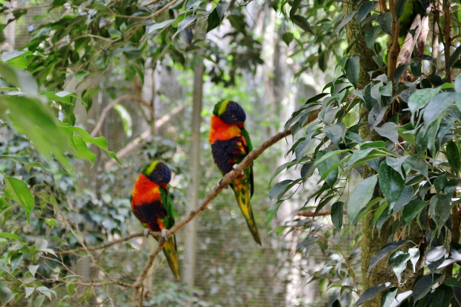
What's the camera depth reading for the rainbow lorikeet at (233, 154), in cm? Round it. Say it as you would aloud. One hundred ten centimetres
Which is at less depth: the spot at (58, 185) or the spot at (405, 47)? The spot at (405, 47)
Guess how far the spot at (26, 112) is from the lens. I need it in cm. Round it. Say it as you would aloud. Fifty-one centimetres
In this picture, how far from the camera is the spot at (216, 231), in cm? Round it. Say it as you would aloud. One hundred fifty-one centimetres
